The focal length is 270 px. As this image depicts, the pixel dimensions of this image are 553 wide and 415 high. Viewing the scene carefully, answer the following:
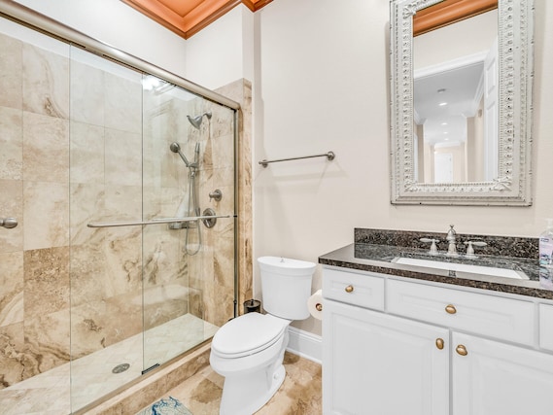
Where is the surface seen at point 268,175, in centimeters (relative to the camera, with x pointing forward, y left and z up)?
(209, 5, 24)

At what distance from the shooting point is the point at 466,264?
117 centimetres

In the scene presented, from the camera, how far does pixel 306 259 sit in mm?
1903

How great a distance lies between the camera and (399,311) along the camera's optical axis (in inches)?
41.3

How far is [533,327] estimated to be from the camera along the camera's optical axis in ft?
2.70

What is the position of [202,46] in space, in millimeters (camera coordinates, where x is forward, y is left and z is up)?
(2404, 634, 1397)

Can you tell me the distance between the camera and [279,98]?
2.02 meters

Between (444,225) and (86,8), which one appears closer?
(444,225)

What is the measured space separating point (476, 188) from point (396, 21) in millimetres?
993

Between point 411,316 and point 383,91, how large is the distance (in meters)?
1.21

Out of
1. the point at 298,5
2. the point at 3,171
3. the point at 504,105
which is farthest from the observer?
the point at 298,5

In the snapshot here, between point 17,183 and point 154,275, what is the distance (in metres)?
0.96

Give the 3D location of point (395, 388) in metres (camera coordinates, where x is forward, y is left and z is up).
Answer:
(1.06, -0.47, -0.71)

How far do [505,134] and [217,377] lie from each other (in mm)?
2063

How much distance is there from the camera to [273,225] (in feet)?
6.81

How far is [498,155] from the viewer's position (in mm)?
1250

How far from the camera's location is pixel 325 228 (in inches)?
71.2

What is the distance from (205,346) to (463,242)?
1713 millimetres

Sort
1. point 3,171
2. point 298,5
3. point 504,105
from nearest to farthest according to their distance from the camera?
point 504,105 → point 3,171 → point 298,5

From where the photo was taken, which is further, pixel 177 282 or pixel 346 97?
pixel 177 282

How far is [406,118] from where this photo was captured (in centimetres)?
148

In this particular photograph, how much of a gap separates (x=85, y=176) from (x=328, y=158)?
1549 mm

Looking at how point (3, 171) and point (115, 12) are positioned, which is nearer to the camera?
point (3, 171)
